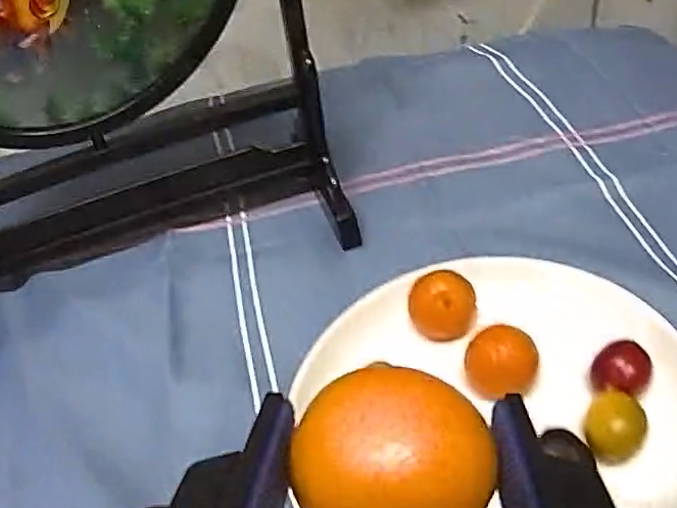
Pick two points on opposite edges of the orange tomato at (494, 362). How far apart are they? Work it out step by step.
Physical size ≈ 4.4 cm
Edge pixels: (466, 370), (537, 351)
Size in the image = √((537 - 466)² + (370 - 351)²) = 73 px
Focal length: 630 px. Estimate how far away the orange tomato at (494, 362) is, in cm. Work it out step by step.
Depth = focal length × physical size / size in the image = 630 × 4.4 / 73 = 38.0 cm
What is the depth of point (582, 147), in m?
0.540
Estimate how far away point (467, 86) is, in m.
0.629
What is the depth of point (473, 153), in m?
0.553
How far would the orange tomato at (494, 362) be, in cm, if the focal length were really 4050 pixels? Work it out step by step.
Depth = focal length × physical size / size in the image = 4050 × 4.4 / 73 = 244.1 cm
